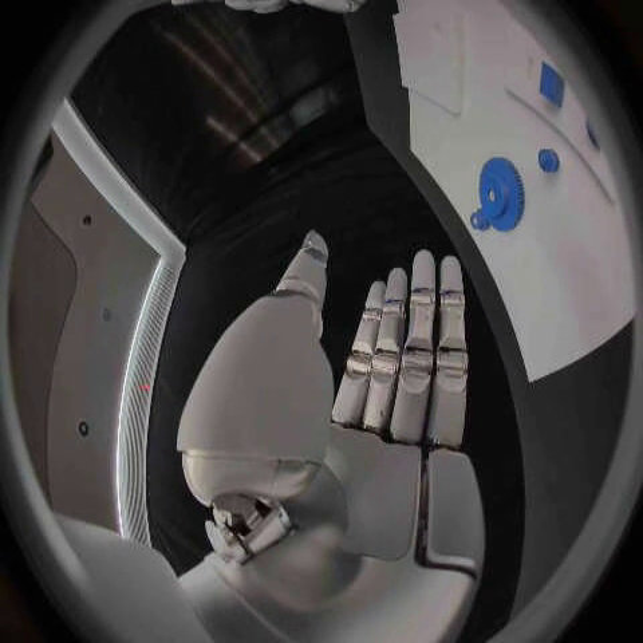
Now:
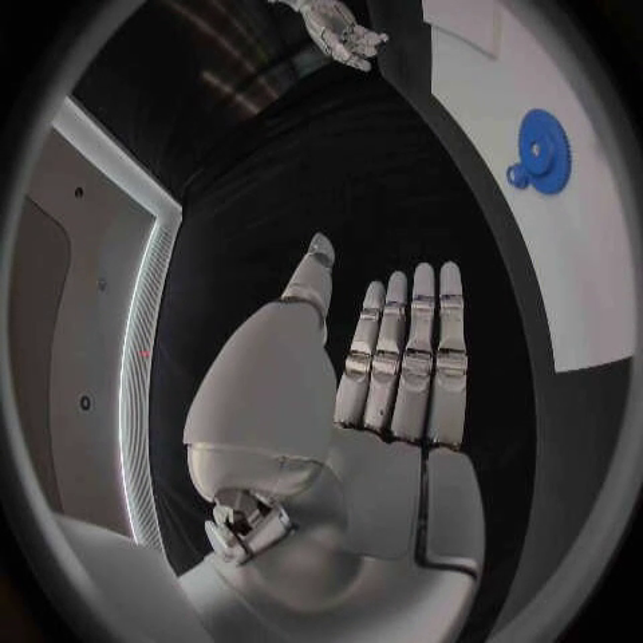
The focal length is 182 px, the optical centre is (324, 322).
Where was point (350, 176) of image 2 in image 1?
[346, 224]
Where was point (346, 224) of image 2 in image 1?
[343, 272]
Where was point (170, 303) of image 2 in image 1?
[172, 341]
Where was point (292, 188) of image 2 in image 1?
[291, 236]
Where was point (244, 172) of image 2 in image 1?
[245, 218]
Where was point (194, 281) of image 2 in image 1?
[197, 323]
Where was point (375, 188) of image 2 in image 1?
[370, 236]
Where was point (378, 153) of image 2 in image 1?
[372, 201]
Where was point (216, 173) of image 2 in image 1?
[219, 217]
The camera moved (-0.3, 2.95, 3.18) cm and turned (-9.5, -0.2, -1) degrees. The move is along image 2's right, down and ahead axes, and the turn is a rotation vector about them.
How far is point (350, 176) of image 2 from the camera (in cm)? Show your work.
Same point in image 1: (346, 224)
Lens distortion: too large to triangulate
Depth by eye ≈ 78.0 cm
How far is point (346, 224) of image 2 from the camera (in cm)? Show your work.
Same point in image 1: (343, 272)
Lens distortion: too large to triangulate
Depth by eye ≈ 75.0 cm
